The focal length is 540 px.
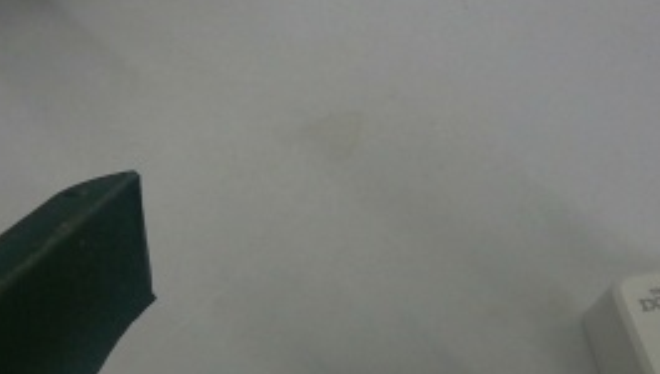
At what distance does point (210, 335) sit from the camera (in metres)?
0.153

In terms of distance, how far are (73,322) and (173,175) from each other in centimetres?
11.7

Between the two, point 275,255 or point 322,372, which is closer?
point 322,372

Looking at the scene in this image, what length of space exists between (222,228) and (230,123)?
0.043 metres

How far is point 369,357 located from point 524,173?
0.246 feet

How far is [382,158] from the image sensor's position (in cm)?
17.9

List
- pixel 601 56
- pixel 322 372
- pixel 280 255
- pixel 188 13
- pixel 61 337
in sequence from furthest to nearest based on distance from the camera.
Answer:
1. pixel 188 13
2. pixel 601 56
3. pixel 280 255
4. pixel 322 372
5. pixel 61 337

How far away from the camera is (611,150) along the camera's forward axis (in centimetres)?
16.9

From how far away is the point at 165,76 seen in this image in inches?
8.41

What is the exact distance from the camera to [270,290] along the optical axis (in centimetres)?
15.8

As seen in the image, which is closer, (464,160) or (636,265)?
(636,265)

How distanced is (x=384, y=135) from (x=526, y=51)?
6.6 centimetres

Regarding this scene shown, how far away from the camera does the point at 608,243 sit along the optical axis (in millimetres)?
153

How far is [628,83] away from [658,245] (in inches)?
2.51

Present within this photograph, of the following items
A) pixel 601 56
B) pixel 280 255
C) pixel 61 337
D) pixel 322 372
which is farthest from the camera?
pixel 601 56

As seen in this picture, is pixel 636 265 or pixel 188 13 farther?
pixel 188 13

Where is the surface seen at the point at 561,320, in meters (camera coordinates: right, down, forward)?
(0.062, 0.035, 0.143)

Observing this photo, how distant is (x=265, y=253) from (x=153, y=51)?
109 mm

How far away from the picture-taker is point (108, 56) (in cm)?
22.5

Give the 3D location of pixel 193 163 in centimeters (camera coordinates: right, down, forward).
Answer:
(-4.7, -0.8, 18.8)

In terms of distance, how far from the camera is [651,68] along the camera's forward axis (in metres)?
0.186

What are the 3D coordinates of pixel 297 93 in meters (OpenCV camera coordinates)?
(-0.012, -0.035, 0.200)

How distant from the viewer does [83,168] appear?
19.3cm
